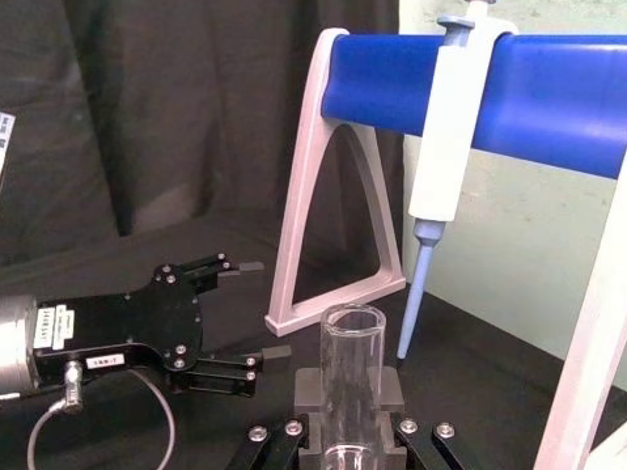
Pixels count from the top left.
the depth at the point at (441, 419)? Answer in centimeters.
40.7 cm
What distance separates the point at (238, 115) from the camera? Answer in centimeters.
77.4 cm
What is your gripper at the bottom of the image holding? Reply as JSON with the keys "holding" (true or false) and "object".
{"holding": true, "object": "clear test tube"}
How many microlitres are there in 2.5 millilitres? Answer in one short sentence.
There are 2,500 microlitres in 2.5 millilitres.
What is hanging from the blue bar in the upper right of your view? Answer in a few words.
a white and blue pipette
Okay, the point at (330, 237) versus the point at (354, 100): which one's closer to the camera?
The point at (354, 100)
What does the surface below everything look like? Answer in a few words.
a plain black surface
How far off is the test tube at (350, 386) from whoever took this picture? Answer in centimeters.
14.3 cm
